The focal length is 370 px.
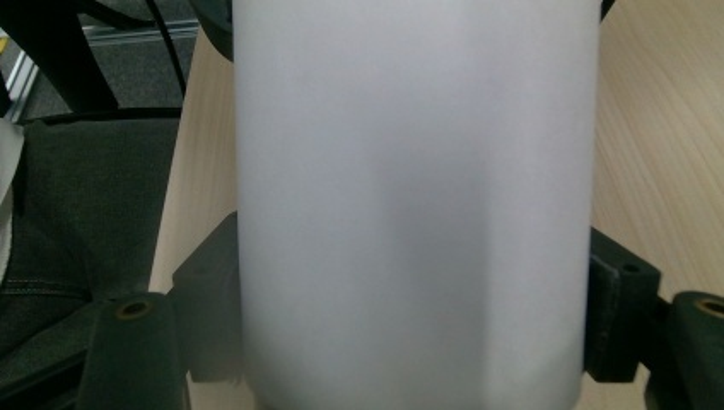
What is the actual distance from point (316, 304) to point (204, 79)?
279 mm

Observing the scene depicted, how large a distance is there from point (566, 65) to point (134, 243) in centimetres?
35.1

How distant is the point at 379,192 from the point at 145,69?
5.281 feet

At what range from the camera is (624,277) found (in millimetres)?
70

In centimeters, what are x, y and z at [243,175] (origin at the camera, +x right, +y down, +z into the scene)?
(-2.3, -0.6, 7.1)

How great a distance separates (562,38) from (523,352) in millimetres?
54

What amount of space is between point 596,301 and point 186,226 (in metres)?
0.221

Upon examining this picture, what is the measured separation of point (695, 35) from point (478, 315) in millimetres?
384

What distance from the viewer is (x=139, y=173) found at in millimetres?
330

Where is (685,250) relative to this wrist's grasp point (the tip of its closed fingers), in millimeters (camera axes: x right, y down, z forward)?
(184, 21, 107)

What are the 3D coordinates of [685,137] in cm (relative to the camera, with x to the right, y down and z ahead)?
(22.6, -4.7, 25.7)

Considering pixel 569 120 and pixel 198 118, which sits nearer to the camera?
pixel 569 120

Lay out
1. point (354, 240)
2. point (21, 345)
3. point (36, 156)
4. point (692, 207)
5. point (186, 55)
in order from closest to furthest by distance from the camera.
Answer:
point (354, 240)
point (692, 207)
point (21, 345)
point (36, 156)
point (186, 55)

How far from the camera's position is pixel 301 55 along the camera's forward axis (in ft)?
0.198

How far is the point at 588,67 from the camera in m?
0.065

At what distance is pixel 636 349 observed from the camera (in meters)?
0.074

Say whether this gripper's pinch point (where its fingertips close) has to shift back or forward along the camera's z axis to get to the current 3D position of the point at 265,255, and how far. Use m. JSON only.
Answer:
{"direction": "back", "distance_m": 0.044}

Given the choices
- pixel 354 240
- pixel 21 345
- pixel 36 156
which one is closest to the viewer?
pixel 354 240

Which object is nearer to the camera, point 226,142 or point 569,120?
point 569,120

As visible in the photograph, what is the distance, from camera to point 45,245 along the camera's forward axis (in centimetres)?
30.4

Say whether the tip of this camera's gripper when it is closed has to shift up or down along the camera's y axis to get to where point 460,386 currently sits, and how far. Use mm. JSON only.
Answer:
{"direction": "down", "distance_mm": 25}

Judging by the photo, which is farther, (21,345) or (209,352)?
(21,345)

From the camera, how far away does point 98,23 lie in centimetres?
148.6

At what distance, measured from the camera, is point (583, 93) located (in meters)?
0.065

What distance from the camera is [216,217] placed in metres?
0.233

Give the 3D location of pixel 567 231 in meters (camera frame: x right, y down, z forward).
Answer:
(0.037, 0.005, 0.067)

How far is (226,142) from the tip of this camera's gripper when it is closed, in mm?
188
